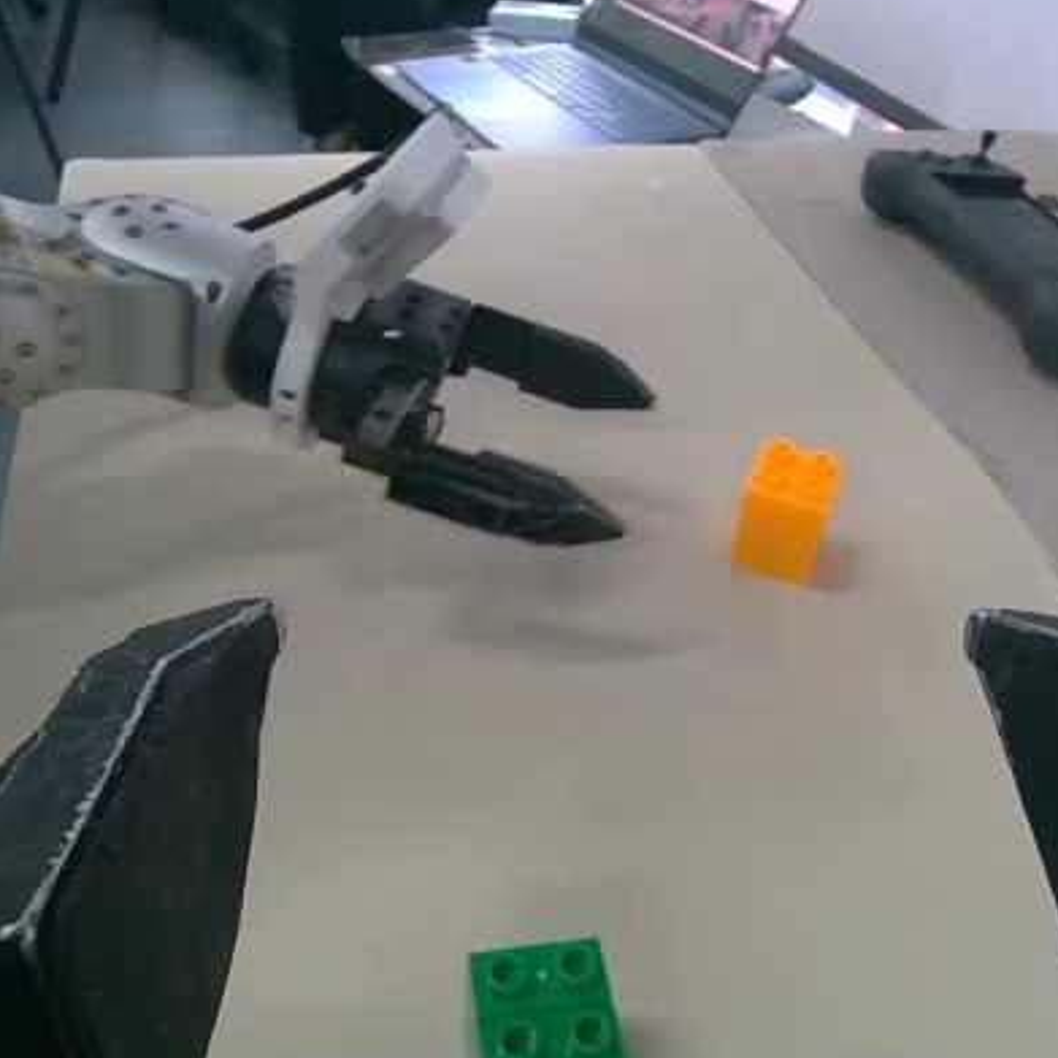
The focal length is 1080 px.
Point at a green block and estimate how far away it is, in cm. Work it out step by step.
Location: (547, 1026)
Opposite edges: (477, 1050), (622, 1031)
Span in the image = √((622 − 477)² + (1050 − 1031)²) = 146 px
Real span ≈ 3.1 cm
Distance from the camera = focal length × real span ÷ span in the image = 1080 × 3.1 ÷ 146 = 22.9 cm
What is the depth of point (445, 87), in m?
1.176
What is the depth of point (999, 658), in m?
0.097
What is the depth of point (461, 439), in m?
0.431
